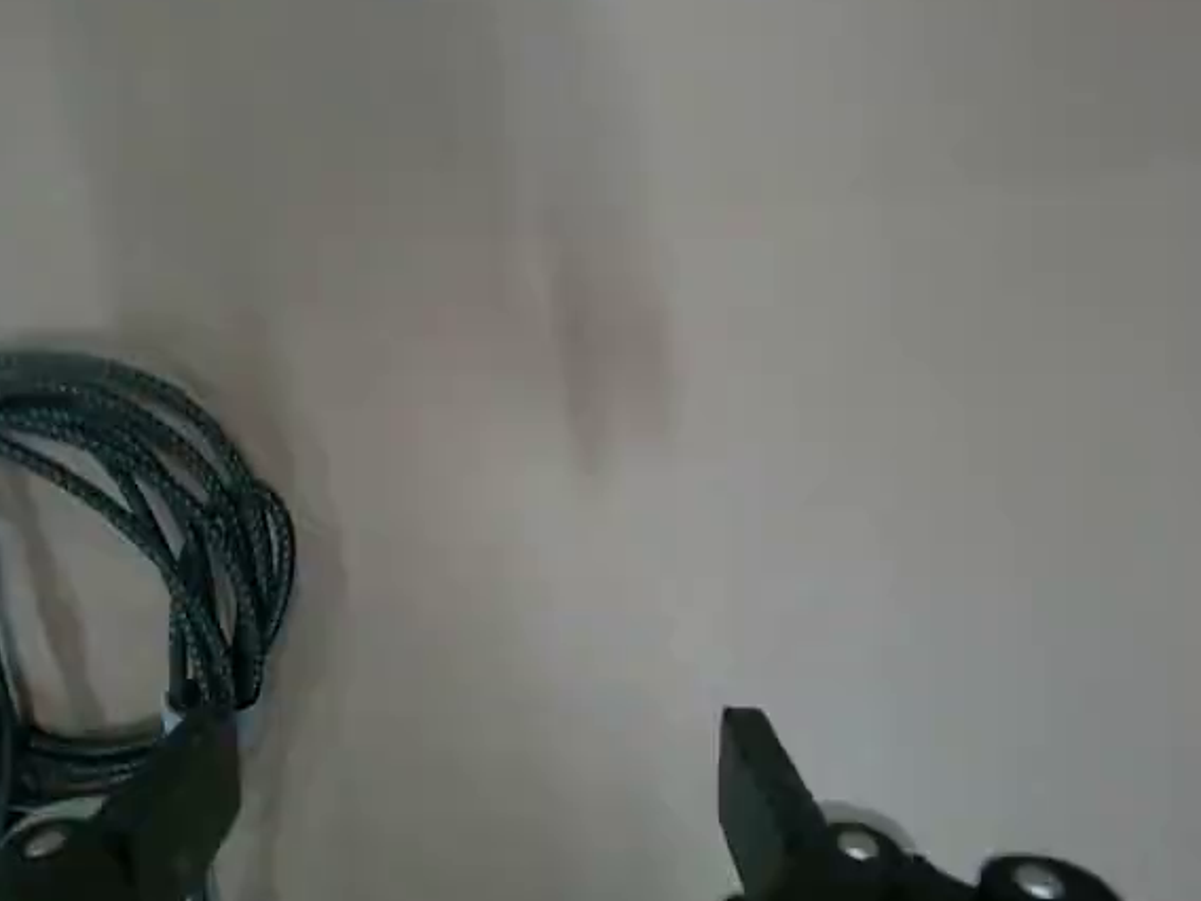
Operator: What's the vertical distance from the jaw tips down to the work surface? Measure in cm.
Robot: 9.1 centimetres.
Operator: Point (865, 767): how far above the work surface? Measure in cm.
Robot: 0.0 centimetres.
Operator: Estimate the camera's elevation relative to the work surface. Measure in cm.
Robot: 23.6 centimetres.
